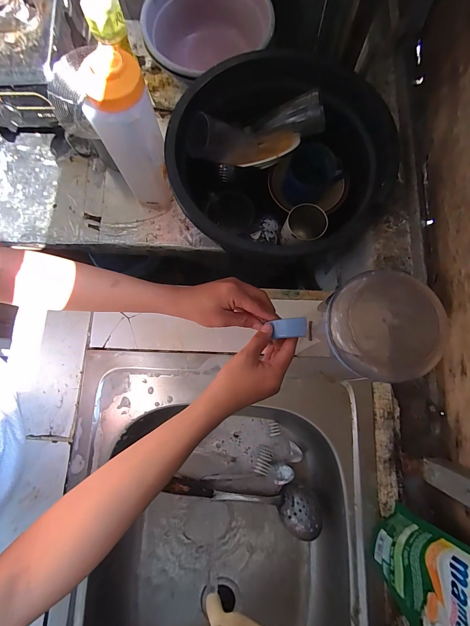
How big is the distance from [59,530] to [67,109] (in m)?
0.790

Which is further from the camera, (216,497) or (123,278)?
(216,497)

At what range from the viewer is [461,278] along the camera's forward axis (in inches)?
15.65

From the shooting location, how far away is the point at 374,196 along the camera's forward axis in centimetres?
51.3

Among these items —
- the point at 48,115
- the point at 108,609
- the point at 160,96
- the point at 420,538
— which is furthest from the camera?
the point at 160,96

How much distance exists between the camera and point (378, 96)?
0.572m

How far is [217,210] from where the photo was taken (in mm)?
650

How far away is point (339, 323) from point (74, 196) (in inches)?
28.79

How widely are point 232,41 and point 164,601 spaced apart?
4.138 ft

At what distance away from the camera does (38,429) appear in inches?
17.65

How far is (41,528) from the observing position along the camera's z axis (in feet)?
0.899

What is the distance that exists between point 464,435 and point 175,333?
1.402 ft

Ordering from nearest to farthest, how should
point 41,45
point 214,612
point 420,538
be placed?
1. point 214,612
2. point 420,538
3. point 41,45

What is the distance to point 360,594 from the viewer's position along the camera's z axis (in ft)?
1.325

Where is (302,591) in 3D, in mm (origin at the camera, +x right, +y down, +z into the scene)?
(117, 484, 496)

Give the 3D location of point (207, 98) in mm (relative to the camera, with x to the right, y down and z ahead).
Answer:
(-55, -427, 570)

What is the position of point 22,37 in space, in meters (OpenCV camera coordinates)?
(-0.448, -0.584, 0.605)

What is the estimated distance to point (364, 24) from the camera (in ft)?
1.677

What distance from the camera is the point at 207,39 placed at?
0.770 metres

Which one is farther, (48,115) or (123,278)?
(48,115)

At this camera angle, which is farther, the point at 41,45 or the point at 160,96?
the point at 160,96

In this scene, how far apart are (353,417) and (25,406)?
52.1 cm

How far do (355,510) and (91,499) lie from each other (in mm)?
367
